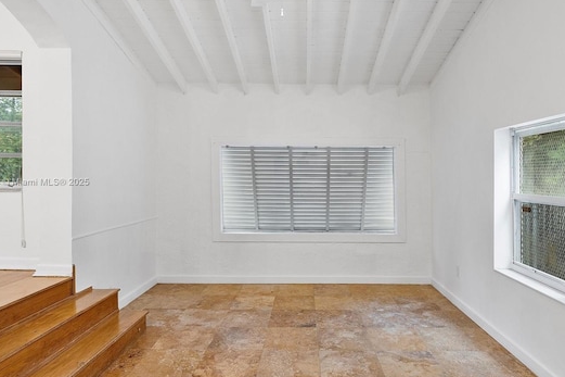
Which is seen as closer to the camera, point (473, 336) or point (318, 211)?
point (473, 336)

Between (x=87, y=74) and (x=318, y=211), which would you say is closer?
(x=87, y=74)

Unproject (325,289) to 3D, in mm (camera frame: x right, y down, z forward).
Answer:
(561, 1286, 4656)

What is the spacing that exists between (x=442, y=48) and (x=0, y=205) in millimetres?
4839

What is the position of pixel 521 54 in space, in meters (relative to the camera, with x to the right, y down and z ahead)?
(1.82, -1.02, 2.68)

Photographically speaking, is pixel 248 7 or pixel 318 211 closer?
pixel 248 7

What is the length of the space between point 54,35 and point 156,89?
193 cm

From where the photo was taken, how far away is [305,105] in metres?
4.86

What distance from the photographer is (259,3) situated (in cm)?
268

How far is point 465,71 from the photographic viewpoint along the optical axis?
11.9 feet

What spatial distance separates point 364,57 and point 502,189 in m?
2.09

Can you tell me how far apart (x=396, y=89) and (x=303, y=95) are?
1240mm

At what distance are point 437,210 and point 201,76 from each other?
349 centimetres

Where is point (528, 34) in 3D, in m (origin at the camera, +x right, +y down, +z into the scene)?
(1.81, -1.13, 2.58)

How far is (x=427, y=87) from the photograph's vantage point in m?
4.73

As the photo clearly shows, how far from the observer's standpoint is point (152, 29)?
372 cm

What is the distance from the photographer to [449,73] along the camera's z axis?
4.04m

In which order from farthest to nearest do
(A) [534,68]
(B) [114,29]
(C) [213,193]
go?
(C) [213,193]
(B) [114,29]
(A) [534,68]

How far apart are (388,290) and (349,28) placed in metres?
3.12

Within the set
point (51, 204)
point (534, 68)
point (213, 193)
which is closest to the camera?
point (534, 68)

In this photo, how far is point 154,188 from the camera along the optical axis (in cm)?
497

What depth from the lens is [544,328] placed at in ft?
8.19

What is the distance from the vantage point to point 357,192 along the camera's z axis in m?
4.96
